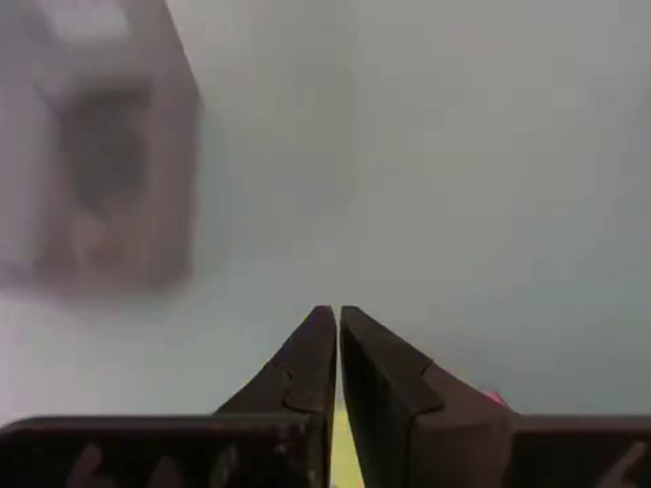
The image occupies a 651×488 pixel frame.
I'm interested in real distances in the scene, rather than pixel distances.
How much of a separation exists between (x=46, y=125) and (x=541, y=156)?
14.61 inches

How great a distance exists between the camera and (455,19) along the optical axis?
0.345 meters

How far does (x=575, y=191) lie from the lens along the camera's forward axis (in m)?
0.298

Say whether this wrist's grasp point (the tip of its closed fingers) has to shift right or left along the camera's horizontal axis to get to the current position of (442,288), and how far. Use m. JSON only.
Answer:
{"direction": "right", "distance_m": 0.071}

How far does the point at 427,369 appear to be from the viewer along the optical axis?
0.073 meters

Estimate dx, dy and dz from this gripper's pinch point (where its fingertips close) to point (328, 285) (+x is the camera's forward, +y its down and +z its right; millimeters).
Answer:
(179, 7, -1)

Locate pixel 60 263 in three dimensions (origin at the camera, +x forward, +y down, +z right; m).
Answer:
(0.303, 0.014, -0.191)

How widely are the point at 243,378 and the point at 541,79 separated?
294 millimetres

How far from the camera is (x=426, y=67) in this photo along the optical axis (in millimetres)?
334

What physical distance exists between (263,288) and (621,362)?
0.720 feet

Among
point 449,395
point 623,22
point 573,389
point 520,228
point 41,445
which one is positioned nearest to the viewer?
point 41,445

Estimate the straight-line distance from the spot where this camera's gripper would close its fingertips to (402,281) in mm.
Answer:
183

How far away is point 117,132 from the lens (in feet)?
1.085

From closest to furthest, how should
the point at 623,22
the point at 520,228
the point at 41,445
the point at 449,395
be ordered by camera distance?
1. the point at 41,445
2. the point at 449,395
3. the point at 520,228
4. the point at 623,22

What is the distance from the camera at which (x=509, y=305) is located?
0.279 m

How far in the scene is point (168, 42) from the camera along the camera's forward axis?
308 millimetres

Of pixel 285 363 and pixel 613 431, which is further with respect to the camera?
pixel 285 363

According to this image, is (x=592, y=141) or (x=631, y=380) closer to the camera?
(x=631, y=380)

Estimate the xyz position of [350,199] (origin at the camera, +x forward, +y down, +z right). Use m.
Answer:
(0.305, -0.030, 0.016)

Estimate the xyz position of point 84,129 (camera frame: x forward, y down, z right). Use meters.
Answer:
(0.333, -0.090, -0.190)

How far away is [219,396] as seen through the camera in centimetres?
27.1

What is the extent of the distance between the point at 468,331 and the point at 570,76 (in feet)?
0.654

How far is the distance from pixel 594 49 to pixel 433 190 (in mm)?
162

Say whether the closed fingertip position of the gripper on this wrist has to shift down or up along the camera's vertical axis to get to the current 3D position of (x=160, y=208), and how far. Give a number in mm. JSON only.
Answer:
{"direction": "up", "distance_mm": 46}

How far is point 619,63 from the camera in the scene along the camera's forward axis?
1.066 feet
